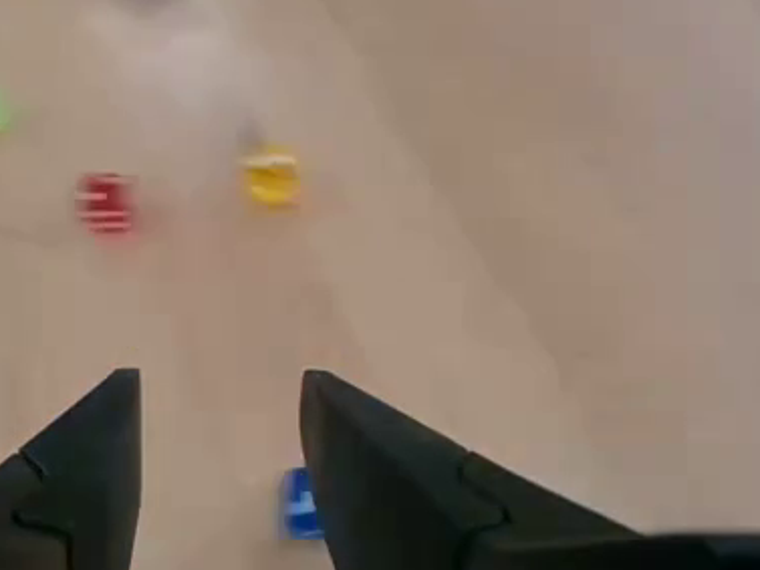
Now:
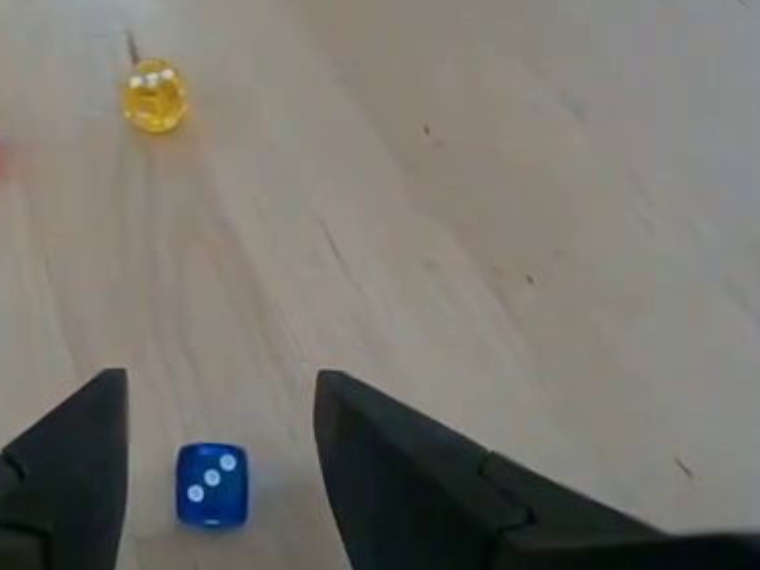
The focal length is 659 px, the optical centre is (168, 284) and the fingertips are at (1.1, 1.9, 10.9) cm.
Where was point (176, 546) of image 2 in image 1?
[278, 552]
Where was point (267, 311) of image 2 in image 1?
[359, 362]
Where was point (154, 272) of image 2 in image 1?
[267, 324]
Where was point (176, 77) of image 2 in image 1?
[293, 163]
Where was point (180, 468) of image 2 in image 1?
[282, 488]
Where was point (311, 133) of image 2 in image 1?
[403, 216]
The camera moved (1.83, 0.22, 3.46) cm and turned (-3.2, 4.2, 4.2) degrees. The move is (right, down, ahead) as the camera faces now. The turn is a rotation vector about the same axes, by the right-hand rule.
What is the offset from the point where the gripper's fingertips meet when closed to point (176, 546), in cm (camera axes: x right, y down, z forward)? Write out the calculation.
Match in image 1: (278, 552)
Lens distortion: small
With the camera's turn undone = (278, 552) rotated by (3.2, -4.2, -4.2) degrees = (245, 501)
Parallax in x = 245 - 176 = 69 px
Pixels from centre = 245 - 168 = 77 px
Depth = (focal length * move right - pixels from centre * move ahead) / parallax = (659 * 1.83 - 77 * 3.46) / 69 = (1205.97 - 266.42) / 69 = 939.55 / 69 = 13.6 cm
Right of the camera = (x - centre x) * depth / focal length = (176 - 168) * 13.6 / 659 = 0.2 cm
Down from the camera = (y - centre y) * depth / focal length = (546 - 284) * 13.6 / 659 = 5.4 cm
Offset = (right, down, depth) - fingertips = (0.2, 5.4, 13.6) - (1.1, 1.9, 10.9) = (-0.9, 3.5, 2.7) cm
If I closed now, would that point be between the fingertips? no
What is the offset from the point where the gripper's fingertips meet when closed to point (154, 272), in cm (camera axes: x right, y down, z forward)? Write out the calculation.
Match in image 1: (267, 324)
Lens distortion: small
With the camera's turn undone = (267, 324) rotated by (3.2, -4.2, -4.2) degrees = (219, 281)
Parallax in x = 219 - 154 = 65 px
Pixels from centre = 219 - 168 = 51 px
Depth = (focal length * move right - pixels from centre * move ahead) / parallax = (659 * 1.83 - 51 * 3.46) / 65 = (1205.97 - 176.46) / 65 = 1029.51 / 65 = 15.8 cm
Right of the camera = (x - centre x) * depth / focal length = (154 - 168) * 15.8 / 659 = -0.3 cm
Down from the camera = (y - centre y) * depth / focal length = (272 - 284) * 15.8 / 659 = -0.3 cm
Offset = (right, down, depth) - fingertips = (-0.3, -0.3, 15.8) - (1.1, 1.9, 10.9) = (-1.4, -2.2, 4.9) cm
If I closed now, would that point be between the fingertips? no
